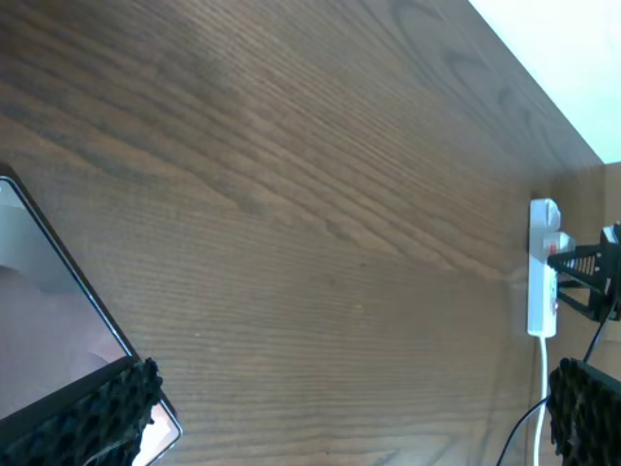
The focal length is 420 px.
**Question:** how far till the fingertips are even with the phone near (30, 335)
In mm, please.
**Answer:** 78 millimeters in the pointing direction.

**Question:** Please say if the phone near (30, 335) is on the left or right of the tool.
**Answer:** The answer is left.

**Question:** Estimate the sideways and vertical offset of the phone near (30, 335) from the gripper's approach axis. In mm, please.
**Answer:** You'd move 146 millimeters to the left and 53 millimeters down.

